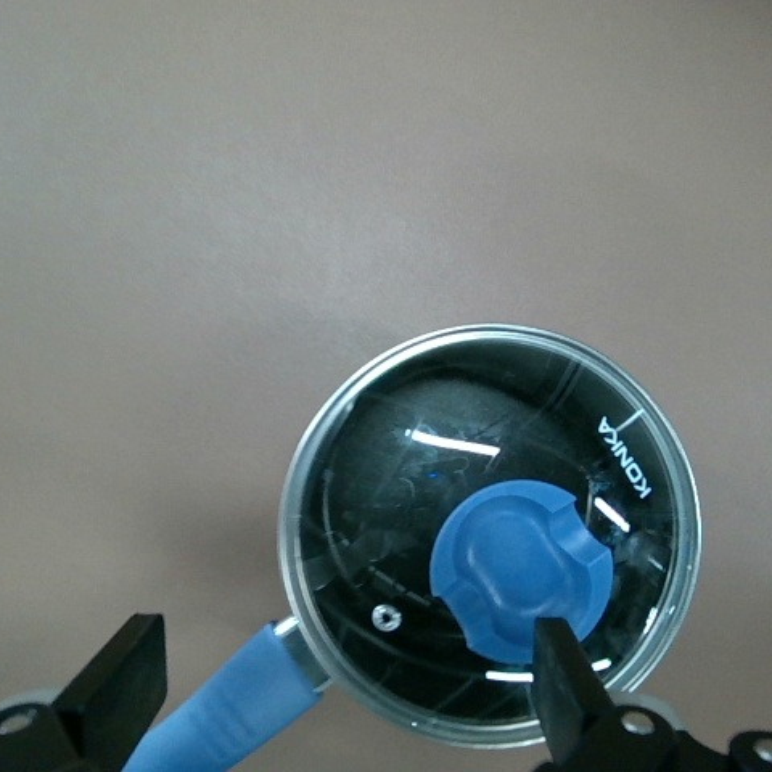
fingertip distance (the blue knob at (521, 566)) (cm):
7
